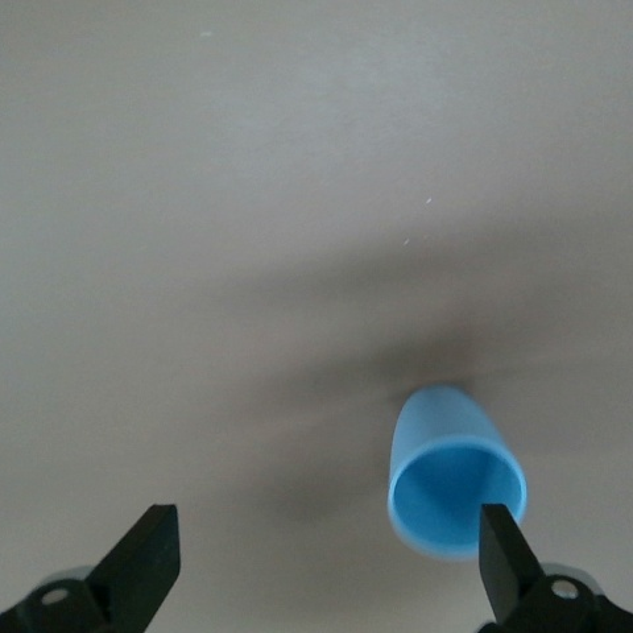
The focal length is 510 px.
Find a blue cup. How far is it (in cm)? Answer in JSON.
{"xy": [454, 464], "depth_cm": 37.6}
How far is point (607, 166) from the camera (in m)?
0.331
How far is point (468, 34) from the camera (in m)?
0.309
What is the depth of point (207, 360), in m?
0.374
